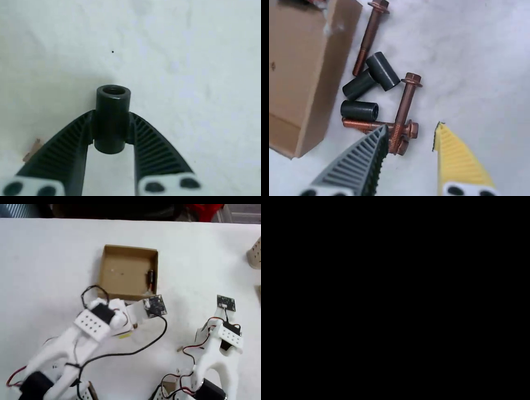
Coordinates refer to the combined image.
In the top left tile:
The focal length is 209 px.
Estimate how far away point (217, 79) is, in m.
0.126
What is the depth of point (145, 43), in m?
0.119
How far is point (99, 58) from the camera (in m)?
0.121
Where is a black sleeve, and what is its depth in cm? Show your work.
Location: (112, 113)
Opposite edges: (107, 154), (115, 85)
Apparent size = √((115 - 107)² + (154 - 85)²) = 69 px
True size ≈ 4.0 cm
Depth = focal length · true size / apparent size = 209 · 4.0 / 69 = 12.1 cm
